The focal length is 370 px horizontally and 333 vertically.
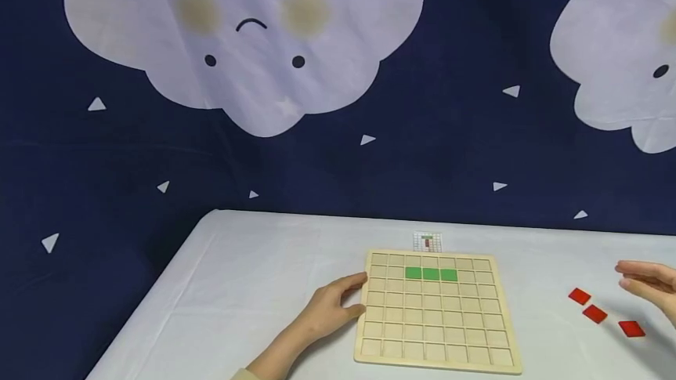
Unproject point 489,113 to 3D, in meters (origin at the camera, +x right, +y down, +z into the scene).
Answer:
(0.233, -0.130, 0.557)

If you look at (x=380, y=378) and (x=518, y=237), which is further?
(x=518, y=237)

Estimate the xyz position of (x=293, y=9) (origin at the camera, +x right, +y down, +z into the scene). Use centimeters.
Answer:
(-5.5, -25.5, 48.6)

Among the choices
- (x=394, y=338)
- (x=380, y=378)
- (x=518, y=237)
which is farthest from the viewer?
(x=518, y=237)

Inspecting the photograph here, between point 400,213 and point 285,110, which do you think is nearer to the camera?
point 285,110

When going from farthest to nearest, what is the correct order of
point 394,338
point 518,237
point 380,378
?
point 518,237
point 394,338
point 380,378

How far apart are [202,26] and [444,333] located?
0.580 metres

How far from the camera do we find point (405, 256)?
2.081 feet

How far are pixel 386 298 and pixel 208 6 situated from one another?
1.696ft

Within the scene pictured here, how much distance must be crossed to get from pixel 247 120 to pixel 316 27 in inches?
7.91

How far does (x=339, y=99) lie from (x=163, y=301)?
0.442m

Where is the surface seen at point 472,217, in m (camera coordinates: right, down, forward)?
(0.263, 0.059, 0.702)

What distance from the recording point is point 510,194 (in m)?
0.649

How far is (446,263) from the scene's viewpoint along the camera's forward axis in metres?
0.615

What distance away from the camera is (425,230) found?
2.272ft

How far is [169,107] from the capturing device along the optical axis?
0.612m

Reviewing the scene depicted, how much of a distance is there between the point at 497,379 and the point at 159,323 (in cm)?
48.1

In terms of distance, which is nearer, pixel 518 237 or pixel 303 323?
pixel 303 323

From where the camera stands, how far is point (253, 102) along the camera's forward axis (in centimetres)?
59.1

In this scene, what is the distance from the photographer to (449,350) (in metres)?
0.486

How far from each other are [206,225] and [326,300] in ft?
1.141

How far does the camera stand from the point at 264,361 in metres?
0.442

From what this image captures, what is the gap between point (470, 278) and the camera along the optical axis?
585mm
